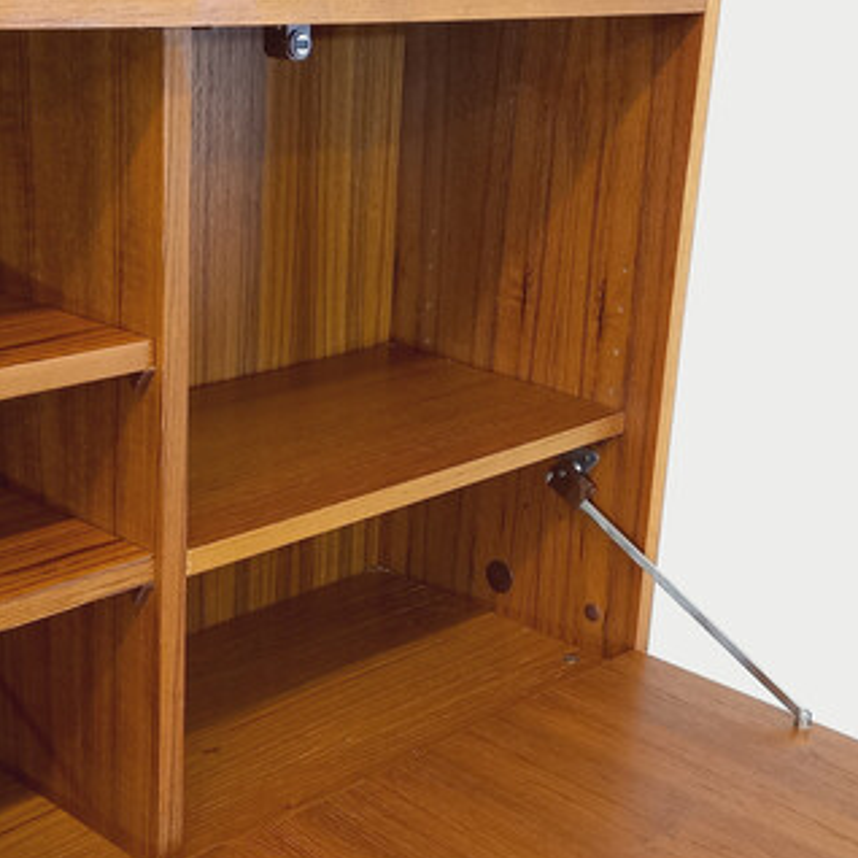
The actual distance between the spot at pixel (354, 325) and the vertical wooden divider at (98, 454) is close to 49 centimetres.
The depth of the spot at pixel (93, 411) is 149 centimetres.
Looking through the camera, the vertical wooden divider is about 150 centimetres away.
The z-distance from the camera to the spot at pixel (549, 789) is 166 centimetres.
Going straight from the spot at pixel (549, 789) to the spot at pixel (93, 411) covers 43 centimetres.
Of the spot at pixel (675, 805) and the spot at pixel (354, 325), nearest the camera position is the spot at pixel (675, 805).
